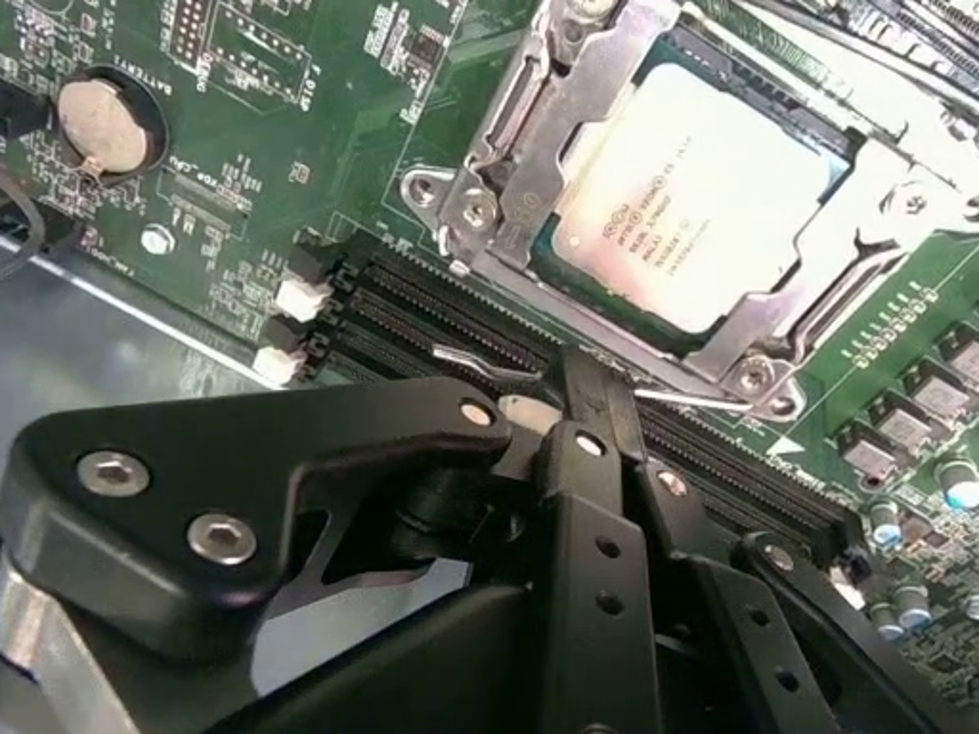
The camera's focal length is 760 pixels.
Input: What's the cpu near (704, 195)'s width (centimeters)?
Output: 4.5 centimeters
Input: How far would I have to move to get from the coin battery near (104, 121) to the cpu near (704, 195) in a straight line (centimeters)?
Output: 12.7 centimeters
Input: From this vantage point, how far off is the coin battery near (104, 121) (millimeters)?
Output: 160 millimeters
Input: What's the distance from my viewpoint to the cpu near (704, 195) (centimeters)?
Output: 14.3 centimeters
